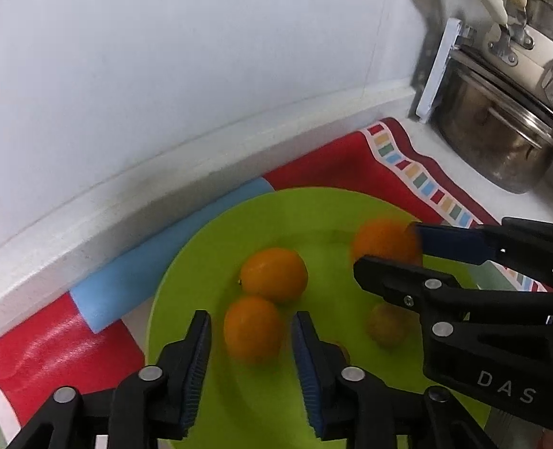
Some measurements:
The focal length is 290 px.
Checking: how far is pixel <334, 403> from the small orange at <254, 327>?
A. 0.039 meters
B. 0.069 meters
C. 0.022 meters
B

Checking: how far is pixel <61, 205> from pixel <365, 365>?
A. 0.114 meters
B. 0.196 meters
B

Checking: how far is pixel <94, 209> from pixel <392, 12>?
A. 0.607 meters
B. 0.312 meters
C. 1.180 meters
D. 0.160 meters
B

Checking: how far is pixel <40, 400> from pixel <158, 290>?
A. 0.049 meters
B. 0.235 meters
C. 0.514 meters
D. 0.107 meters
D

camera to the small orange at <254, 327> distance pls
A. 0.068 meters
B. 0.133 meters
B

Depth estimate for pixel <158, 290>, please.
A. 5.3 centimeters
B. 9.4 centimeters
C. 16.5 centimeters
C

